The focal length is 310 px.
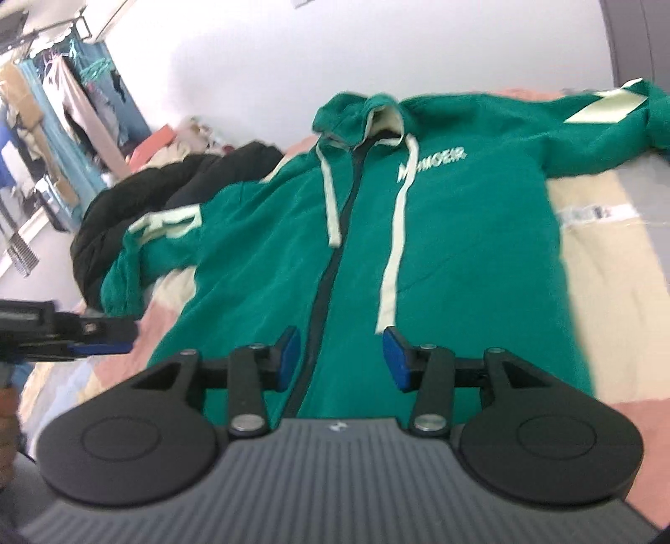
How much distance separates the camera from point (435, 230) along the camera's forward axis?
29.9 cm

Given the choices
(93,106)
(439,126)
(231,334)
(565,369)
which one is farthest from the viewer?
(93,106)

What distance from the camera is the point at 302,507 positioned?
0.038 meters

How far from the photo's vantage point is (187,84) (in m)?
1.598

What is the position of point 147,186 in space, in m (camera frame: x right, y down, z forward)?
(-0.515, -0.192, 0.702)

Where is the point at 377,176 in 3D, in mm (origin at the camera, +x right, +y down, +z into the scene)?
(53, -120, 442)

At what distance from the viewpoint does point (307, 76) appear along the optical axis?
144.6 centimetres

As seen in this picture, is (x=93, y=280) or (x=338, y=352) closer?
(x=338, y=352)

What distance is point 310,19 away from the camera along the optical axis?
3.967ft

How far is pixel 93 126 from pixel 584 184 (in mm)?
1838

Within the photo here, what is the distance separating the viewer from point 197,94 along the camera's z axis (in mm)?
1639

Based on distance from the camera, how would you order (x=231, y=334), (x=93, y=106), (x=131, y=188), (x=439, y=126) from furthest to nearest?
(x=93, y=106)
(x=131, y=188)
(x=439, y=126)
(x=231, y=334)

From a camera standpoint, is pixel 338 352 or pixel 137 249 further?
pixel 137 249

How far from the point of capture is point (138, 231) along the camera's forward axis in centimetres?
55.0

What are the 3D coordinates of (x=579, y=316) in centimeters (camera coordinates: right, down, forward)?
(18.6, 4.5, 19.0)

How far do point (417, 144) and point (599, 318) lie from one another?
1.175ft

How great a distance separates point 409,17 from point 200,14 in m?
1.153

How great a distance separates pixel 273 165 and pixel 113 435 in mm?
715

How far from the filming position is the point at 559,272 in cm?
20.4

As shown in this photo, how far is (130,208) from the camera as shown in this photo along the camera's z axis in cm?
64.8

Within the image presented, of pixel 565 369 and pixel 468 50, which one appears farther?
pixel 468 50

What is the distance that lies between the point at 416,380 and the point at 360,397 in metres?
0.136

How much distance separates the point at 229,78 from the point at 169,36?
0.548 m
